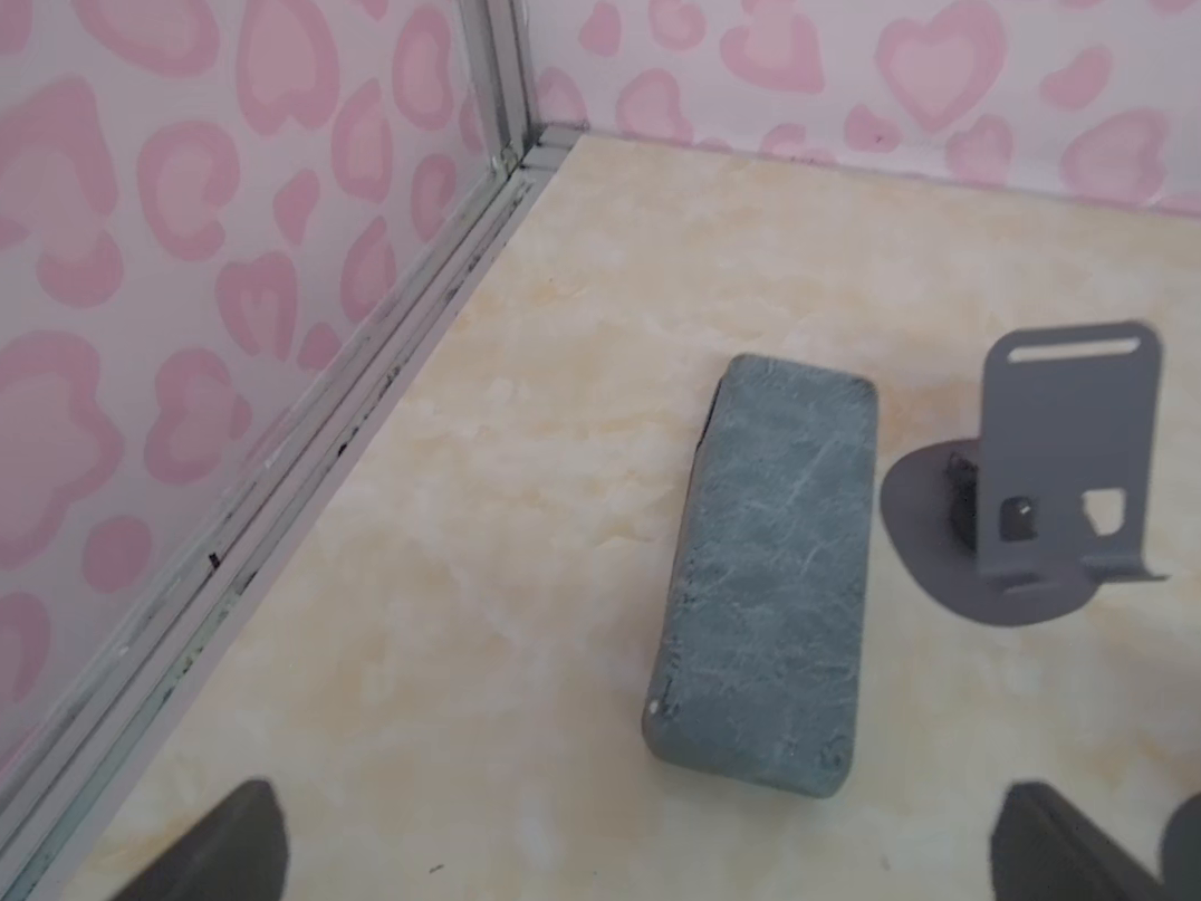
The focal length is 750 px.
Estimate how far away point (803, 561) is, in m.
0.271
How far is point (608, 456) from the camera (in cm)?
34.7
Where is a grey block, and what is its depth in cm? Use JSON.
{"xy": [749, 711], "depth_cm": 23.7}
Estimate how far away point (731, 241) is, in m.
0.447
